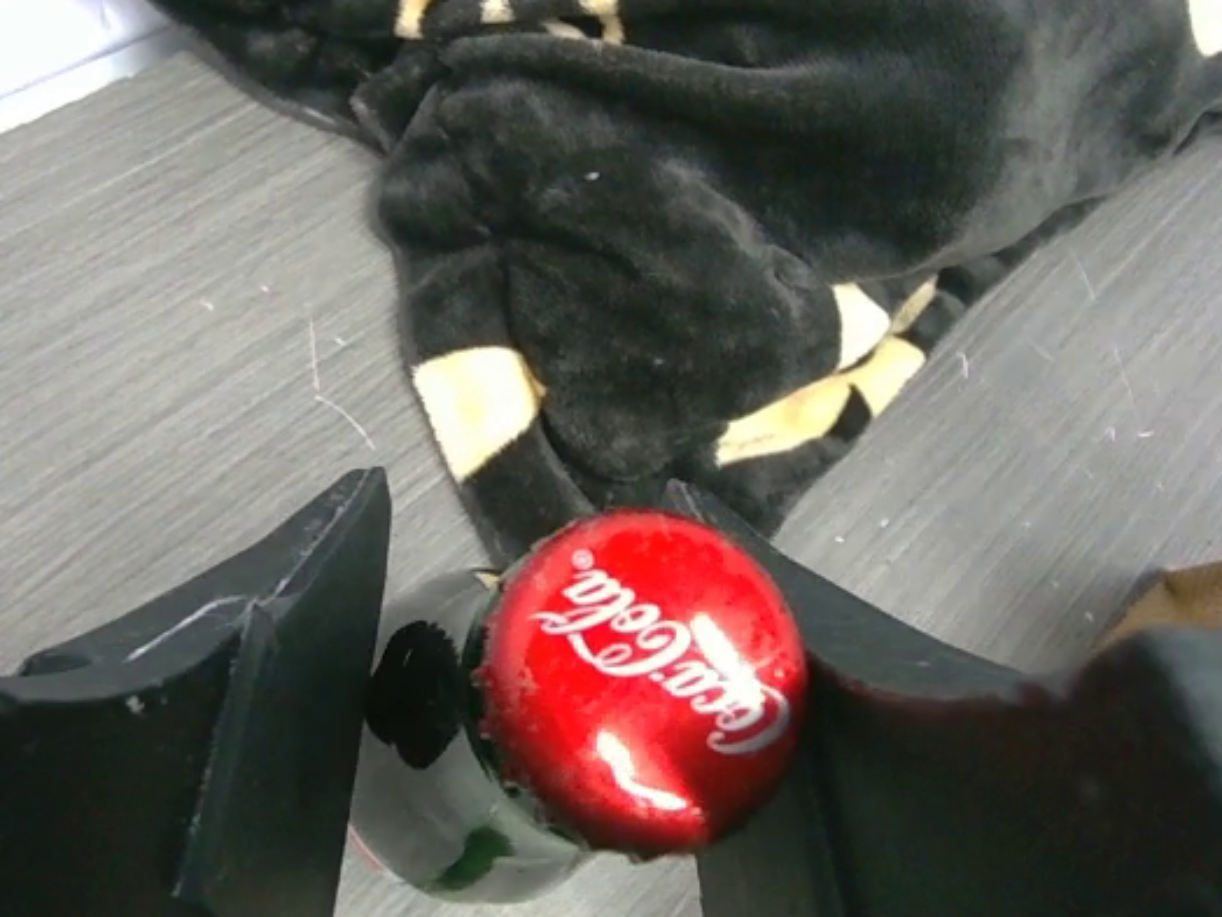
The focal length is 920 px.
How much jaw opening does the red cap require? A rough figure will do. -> 3 cm.
